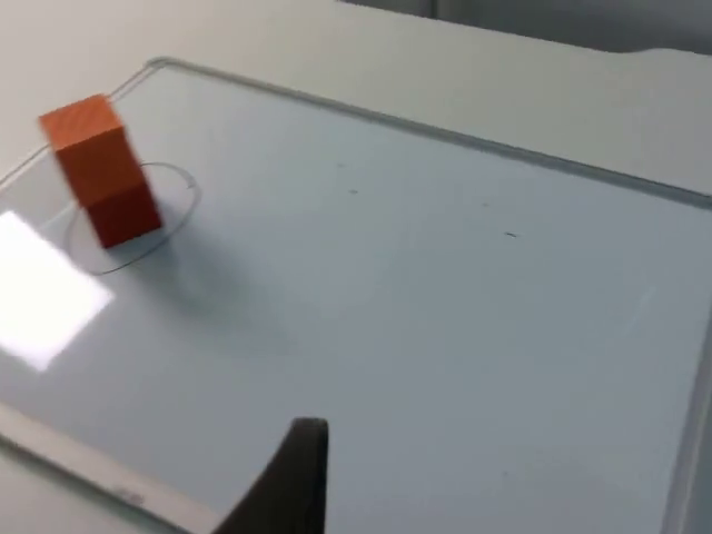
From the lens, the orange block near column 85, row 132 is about 47 cm away.
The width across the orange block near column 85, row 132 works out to 5 cm.
